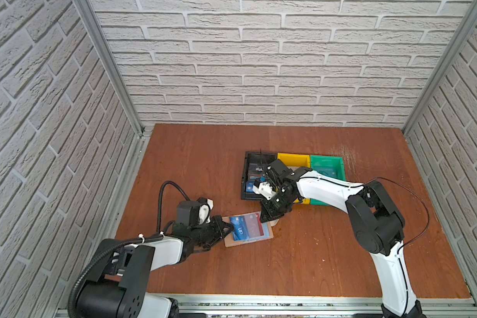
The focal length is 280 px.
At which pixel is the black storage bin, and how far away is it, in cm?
(254, 163), 109.6 cm
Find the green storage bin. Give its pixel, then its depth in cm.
(331, 165), 118.6 cm
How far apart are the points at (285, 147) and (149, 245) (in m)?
0.79
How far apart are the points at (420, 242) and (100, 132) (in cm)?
114.5
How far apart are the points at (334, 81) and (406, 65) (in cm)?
27.0
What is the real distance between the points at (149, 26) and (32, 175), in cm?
57.1
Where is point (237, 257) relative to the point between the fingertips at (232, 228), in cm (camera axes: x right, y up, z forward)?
1.9, -8.5, -3.5
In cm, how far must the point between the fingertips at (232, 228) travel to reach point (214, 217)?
11.3
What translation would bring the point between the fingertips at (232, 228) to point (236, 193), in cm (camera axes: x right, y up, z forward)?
0.3, 9.9, 11.0
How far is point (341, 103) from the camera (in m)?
1.19
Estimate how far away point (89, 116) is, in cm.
90.9
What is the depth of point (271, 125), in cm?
126.4
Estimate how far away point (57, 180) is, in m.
0.76
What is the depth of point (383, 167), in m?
1.13
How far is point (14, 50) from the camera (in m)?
0.62
